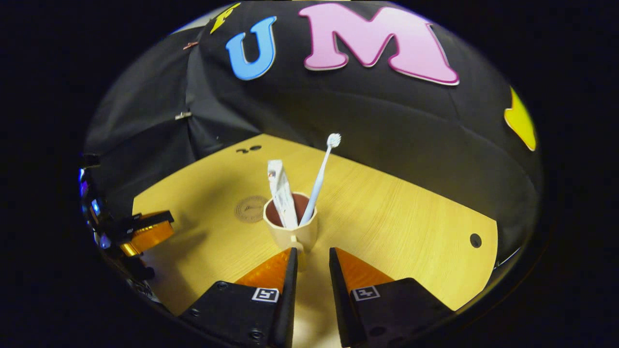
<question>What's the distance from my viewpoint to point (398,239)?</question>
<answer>Around 247 millimeters.</answer>
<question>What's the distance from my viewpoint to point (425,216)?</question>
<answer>Around 280 millimeters.</answer>
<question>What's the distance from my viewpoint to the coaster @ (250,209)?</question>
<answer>Around 341 millimeters.</answer>
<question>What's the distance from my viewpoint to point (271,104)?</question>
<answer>Around 519 millimeters.</answer>
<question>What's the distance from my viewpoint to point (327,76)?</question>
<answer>Around 307 millimeters.</answer>
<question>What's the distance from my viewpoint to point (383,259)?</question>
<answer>Around 216 millimeters.</answer>
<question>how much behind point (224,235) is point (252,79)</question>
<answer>Looks like 177 millimeters.</answer>
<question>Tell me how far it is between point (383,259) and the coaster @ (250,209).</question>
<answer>Close to 307 millimeters.</answer>
